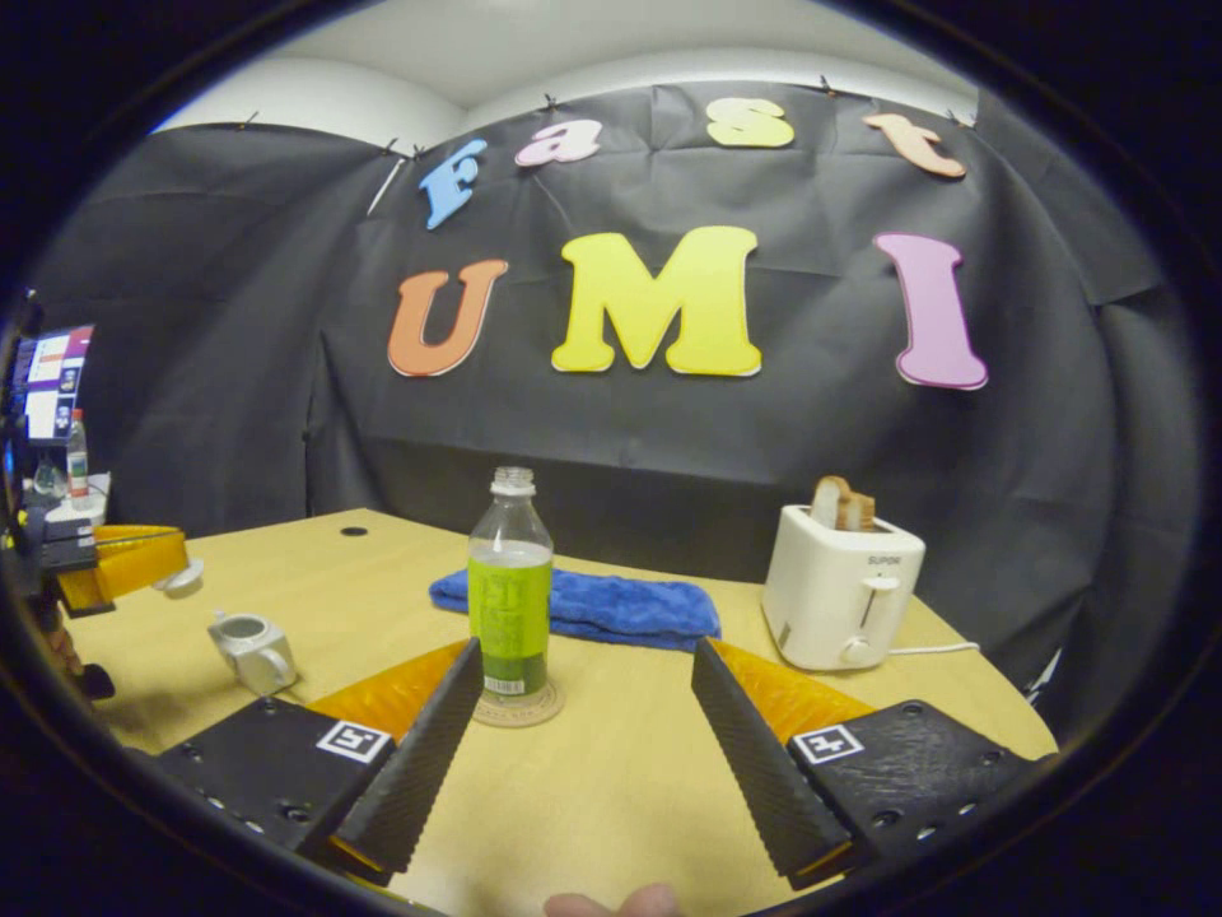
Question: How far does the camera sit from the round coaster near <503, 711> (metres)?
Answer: It's roughly 0.283 metres from the lens.

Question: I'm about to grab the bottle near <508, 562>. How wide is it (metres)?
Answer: roughly 0.059 metres

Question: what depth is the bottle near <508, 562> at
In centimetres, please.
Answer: Somewhere near 27.2 centimetres.

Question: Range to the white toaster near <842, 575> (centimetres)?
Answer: The camera is 31.9 centimetres from the white toaster near <842, 575>.

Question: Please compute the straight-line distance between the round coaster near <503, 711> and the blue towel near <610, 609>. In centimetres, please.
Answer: Looks like 20.3 centimetres.

